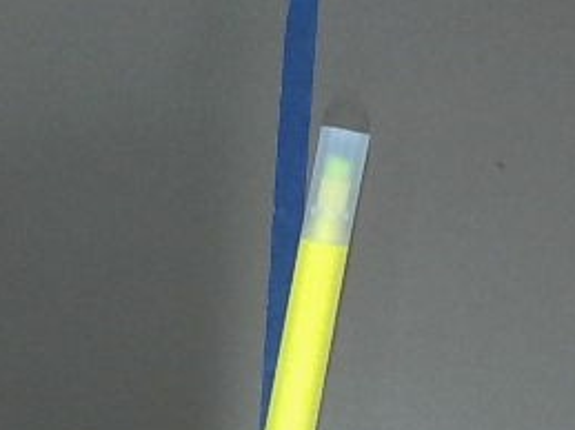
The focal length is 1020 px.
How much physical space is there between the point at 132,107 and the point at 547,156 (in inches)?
5.25

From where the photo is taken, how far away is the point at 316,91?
325 millimetres

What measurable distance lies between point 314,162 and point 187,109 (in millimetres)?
44

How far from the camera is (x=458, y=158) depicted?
323 mm

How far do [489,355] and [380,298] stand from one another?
0.129 feet

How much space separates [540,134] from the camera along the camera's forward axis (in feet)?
1.05

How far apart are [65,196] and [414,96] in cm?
11.6

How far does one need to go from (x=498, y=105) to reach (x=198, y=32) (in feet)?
0.32

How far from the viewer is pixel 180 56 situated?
1.076 ft

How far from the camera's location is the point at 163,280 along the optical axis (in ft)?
1.09

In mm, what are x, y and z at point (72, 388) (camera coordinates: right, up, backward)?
(-69, -56, -338)

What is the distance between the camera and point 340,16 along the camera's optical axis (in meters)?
0.32

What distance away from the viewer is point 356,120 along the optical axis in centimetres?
32.5

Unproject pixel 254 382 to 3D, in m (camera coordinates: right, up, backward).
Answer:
(-0.010, -0.054, -0.333)

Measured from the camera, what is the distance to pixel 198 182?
330mm

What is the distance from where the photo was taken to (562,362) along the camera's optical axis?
32.4 centimetres

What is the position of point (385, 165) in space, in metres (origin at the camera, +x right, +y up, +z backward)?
(0.031, 0.016, -0.325)
